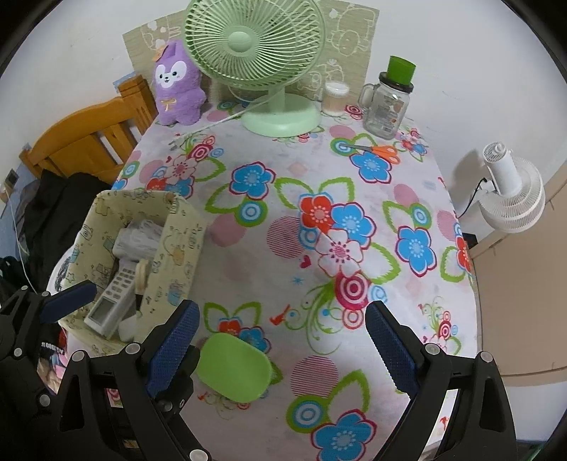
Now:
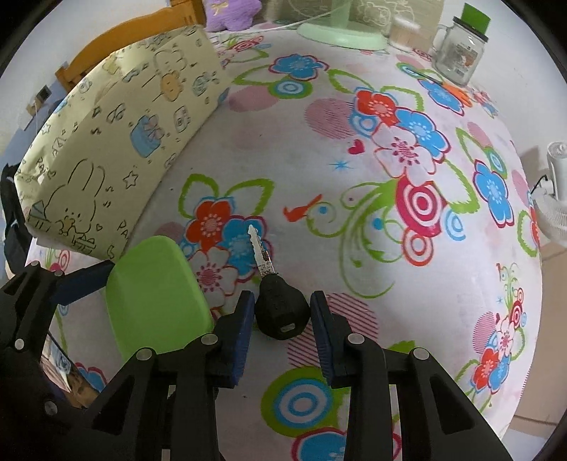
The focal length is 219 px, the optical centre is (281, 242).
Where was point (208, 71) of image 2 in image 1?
[194, 227]
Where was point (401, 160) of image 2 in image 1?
[337, 260]
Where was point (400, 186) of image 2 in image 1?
[338, 281]
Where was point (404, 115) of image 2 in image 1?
[338, 212]
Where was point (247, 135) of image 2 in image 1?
[233, 268]
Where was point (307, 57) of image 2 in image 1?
[257, 166]
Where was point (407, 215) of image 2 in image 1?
[343, 301]
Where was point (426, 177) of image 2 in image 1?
[355, 268]
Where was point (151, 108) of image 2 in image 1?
[172, 277]
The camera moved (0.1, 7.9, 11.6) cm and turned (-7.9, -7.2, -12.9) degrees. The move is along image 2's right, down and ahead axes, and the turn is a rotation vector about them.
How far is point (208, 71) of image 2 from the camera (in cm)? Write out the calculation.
In image 1: (194, 227)
Lens distortion: too large to triangulate
Depth by eye ≈ 14.4 cm
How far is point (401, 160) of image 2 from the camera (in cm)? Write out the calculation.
In image 1: (337, 260)
Lens distortion: too large to triangulate
Depth by eye ≈ 16.4 cm
